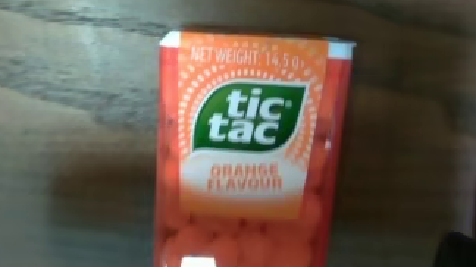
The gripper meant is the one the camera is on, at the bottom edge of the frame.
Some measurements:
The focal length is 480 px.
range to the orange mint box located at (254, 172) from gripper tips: 2.1 cm
